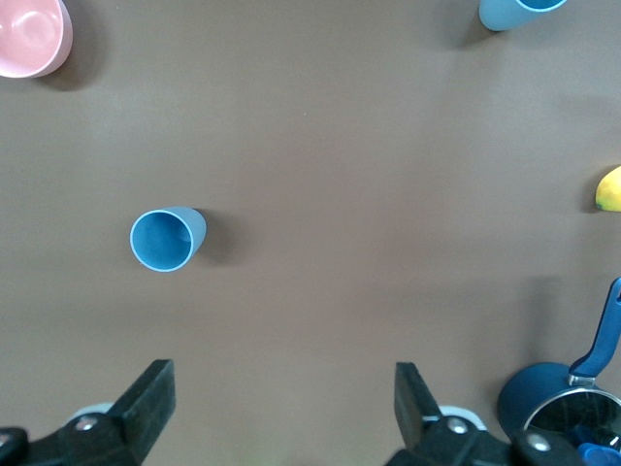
| end effector centering move for the duskier blue cup near <168, 241> | Left 19.2 centimeters and up 0.7 centimeters |
| forward fingertip travel left to the duskier blue cup near <168, 241> | 37.6 centimeters |
